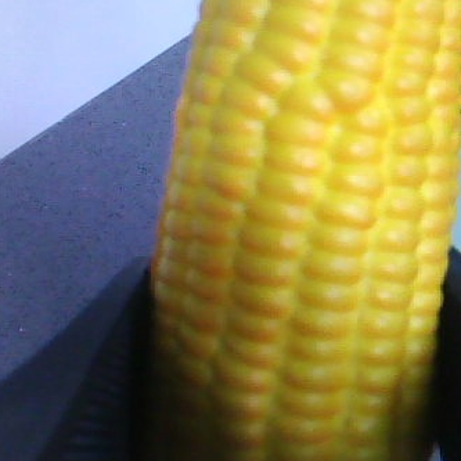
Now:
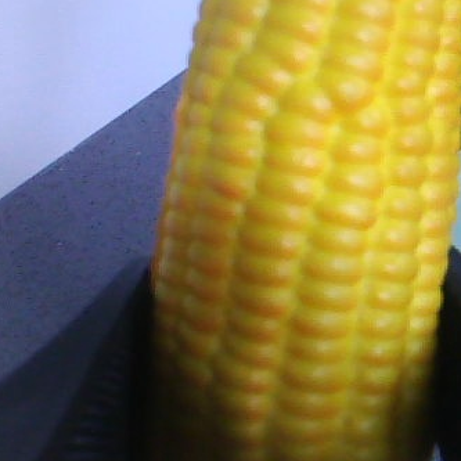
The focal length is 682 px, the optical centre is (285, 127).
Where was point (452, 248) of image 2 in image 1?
on the gripper
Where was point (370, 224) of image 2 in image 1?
moved
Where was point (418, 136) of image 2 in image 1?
moved
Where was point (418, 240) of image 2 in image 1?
moved
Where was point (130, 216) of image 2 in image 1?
[114, 182]
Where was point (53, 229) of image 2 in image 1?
[40, 193]
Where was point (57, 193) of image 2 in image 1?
[45, 160]
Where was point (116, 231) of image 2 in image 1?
[101, 196]
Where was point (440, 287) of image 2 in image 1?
on the gripper
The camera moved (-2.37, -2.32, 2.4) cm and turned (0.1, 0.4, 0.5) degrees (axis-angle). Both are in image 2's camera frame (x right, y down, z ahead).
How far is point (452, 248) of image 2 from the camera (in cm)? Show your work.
Same point in image 1: it moves with the camera, so can't triangulate
Estimated depth ≈ 11.2 cm
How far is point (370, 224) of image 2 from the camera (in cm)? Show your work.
Same point in image 1: it moved, so can't triangulate
Estimated depth ≈ 9.3 cm
